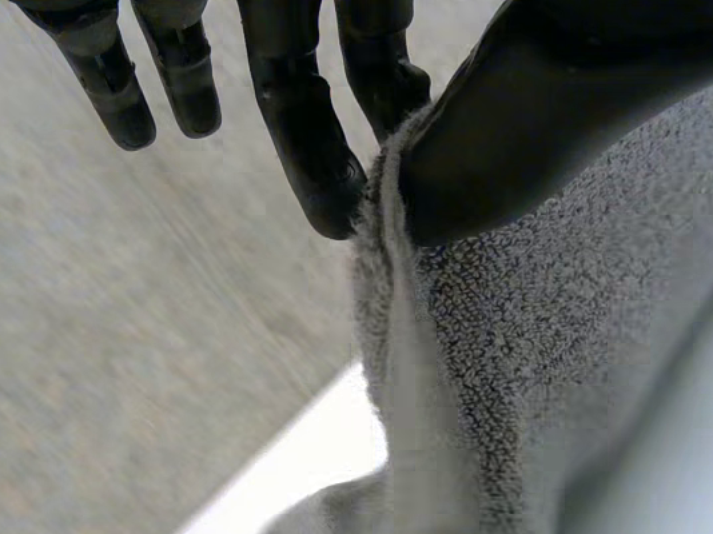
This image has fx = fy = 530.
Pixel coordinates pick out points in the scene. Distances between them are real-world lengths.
Input: How much distance lies between the spot at (46, 363) and the spot at (44, 36), point to point? Roughly is fine.
Output: 386 mm
Input: Give the depth of the spot at (46, 363) relative to the camera. Roughly is fine.
Output: 558 mm
Input: I want to know how far the spot at (15, 16) is from the camera. Roughly is fine.
Output: 611 mm
Input: How far away from the viewer does the spot at (254, 186) sit? Roughly is fine.
Output: 719 mm
Input: What distance separates the spot at (345, 394) from the camera? Roughly is fine.
Output: 656 mm
